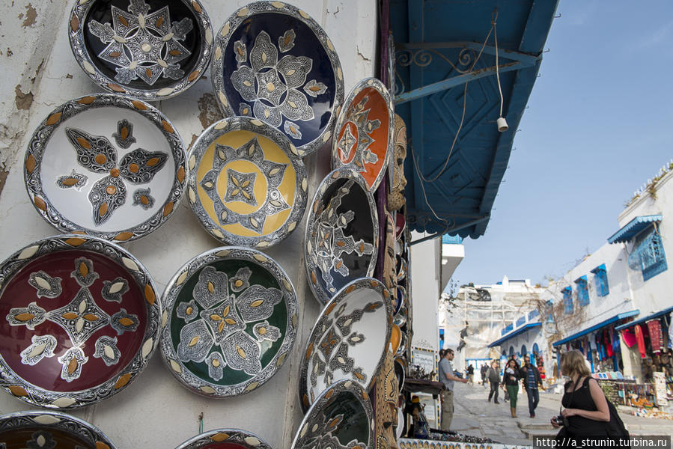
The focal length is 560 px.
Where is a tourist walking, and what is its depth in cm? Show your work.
Location: (585, 405)
Endpoints: (565, 353), (613, 446)
Apparent size = sqrt((613 - 565)**2 + (446 - 353)**2) = 105 px
Physical size ~ 79.0 cm
Distance from the camera = focal length * physical size / apparent size = 560 * 79.0 / 105 = 421.3 cm
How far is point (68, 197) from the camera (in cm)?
250.6
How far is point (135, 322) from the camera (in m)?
2.451
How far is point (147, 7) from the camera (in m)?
2.877
